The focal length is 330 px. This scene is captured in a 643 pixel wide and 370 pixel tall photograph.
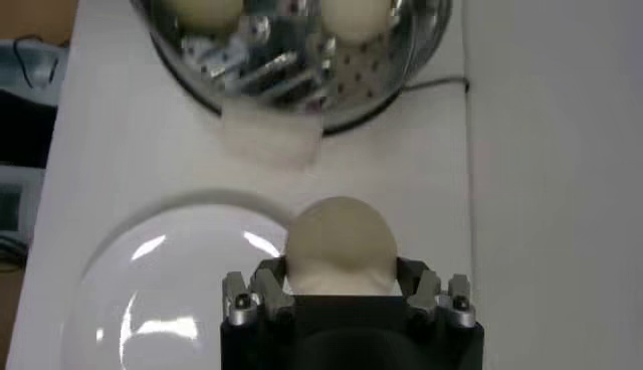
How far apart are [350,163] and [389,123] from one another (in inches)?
3.66

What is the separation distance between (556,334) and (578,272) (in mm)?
71

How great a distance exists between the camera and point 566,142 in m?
0.361

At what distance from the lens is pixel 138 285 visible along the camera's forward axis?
16.07 inches

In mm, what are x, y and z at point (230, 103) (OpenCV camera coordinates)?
(-79, -72, 278)

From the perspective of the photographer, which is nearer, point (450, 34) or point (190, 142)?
point (190, 142)

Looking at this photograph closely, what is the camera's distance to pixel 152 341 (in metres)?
0.406

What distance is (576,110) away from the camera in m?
0.354

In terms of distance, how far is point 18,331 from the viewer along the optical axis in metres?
0.384

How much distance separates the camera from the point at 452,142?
0.535 m

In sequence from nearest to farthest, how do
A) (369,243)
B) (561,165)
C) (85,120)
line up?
(369,243)
(561,165)
(85,120)

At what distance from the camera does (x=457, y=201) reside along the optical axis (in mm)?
519

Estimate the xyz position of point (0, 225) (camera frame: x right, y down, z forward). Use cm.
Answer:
(-83.0, 9.4, 84.6)

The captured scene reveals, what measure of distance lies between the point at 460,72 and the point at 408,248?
0.310 m

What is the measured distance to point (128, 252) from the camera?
1.315 ft

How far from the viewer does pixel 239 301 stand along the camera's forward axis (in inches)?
5.90

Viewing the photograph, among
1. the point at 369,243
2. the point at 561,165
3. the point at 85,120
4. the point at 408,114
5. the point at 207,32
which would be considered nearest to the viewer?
the point at 369,243

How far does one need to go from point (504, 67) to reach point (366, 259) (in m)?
0.400

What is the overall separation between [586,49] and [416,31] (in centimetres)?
19.4

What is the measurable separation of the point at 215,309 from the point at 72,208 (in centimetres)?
21.9

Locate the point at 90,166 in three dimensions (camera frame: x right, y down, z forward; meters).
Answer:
(-0.304, -0.029, 0.428)

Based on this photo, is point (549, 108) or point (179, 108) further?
point (179, 108)
